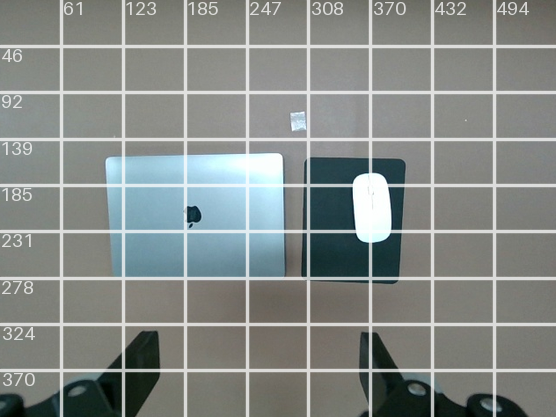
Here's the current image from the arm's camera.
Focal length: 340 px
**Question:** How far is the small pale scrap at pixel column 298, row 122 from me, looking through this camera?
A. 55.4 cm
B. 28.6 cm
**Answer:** A

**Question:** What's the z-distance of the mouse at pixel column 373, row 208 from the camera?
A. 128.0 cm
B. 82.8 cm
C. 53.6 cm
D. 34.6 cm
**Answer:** C

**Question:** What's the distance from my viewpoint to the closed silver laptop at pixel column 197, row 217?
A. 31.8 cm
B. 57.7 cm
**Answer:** B

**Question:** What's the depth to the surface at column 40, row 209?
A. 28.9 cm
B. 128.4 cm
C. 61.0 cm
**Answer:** C

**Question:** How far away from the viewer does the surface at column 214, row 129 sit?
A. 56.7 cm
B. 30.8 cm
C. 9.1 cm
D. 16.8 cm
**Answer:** A

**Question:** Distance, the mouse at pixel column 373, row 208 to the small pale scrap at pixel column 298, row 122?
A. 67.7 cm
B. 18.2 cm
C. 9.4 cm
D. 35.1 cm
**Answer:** B

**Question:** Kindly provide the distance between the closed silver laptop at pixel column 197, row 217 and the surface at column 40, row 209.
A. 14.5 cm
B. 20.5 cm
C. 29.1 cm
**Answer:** C

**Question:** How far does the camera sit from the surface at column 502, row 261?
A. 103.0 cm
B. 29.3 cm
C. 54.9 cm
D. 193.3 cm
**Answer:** C

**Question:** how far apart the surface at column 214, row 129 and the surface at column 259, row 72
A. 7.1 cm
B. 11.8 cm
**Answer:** B

